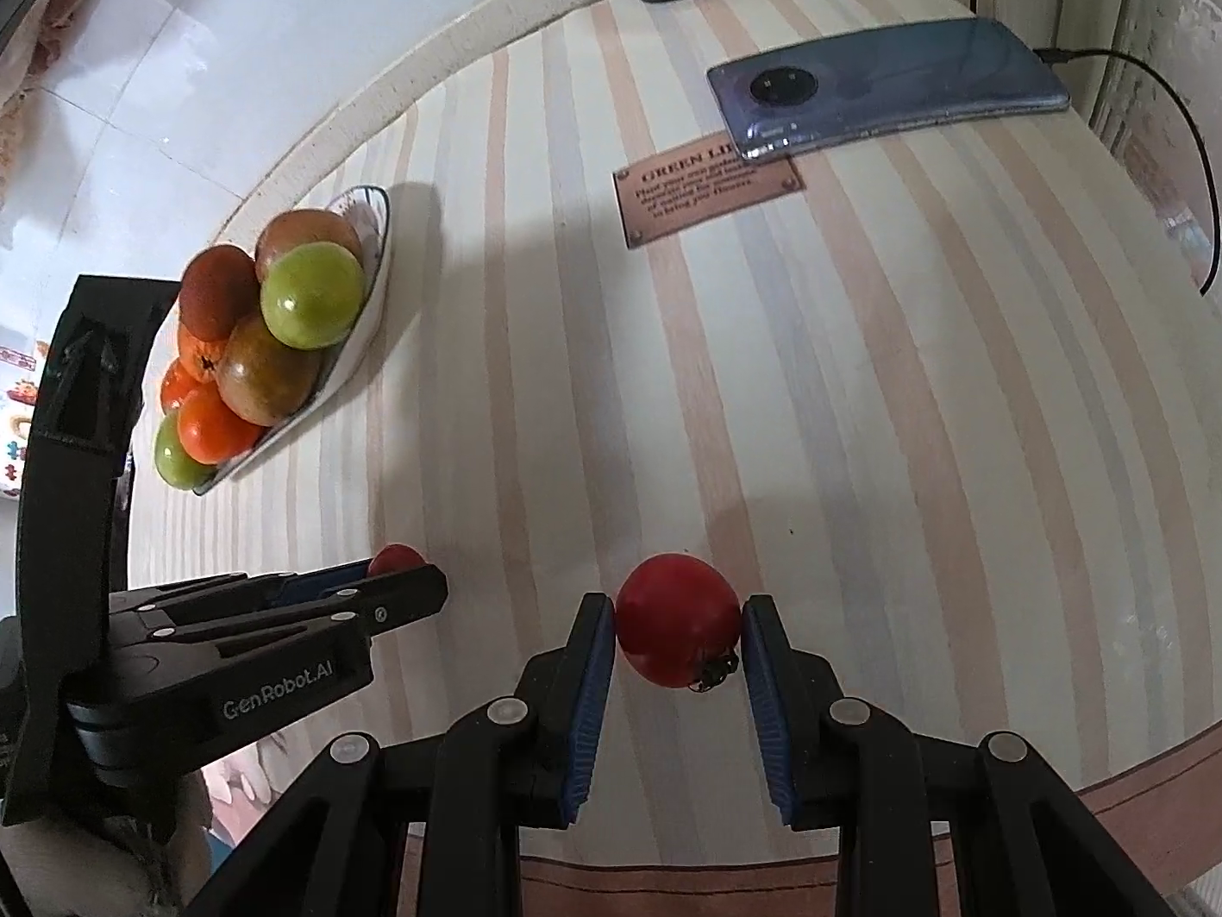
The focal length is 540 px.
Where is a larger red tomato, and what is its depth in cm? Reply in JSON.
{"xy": [674, 618], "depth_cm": 11.7}
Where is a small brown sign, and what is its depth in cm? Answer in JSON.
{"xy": [705, 185], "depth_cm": 19.2}
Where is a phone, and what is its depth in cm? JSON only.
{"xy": [886, 90], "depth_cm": 16.6}
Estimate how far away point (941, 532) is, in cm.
14.3
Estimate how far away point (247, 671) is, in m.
0.077
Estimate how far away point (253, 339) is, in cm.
20.1
